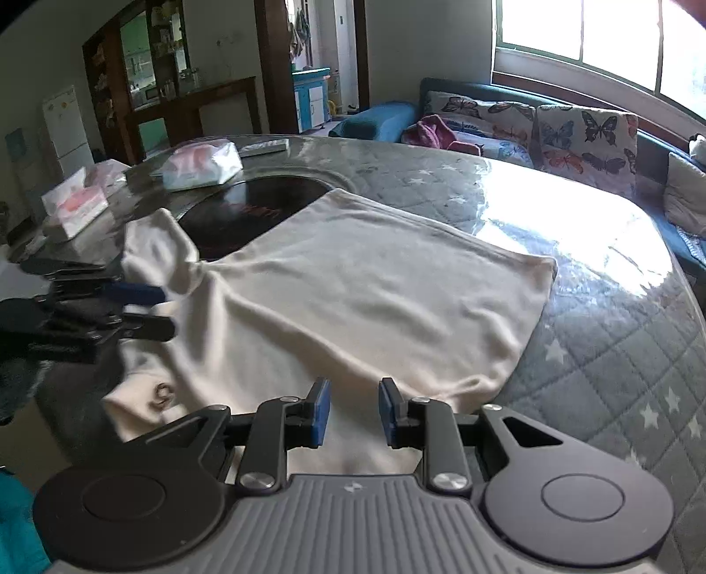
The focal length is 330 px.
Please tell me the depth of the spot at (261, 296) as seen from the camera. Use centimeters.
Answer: 27.4 cm.
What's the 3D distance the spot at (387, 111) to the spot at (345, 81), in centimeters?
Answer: Somewhere around 279.4 cm.
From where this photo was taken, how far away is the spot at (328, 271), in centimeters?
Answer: The spot at (328, 271) sits about 29.4 cm away.
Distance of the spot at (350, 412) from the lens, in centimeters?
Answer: That's 19.3 cm.
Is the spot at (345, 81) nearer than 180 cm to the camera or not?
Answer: No.
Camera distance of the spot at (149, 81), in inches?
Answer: 114.2 in, roughly.
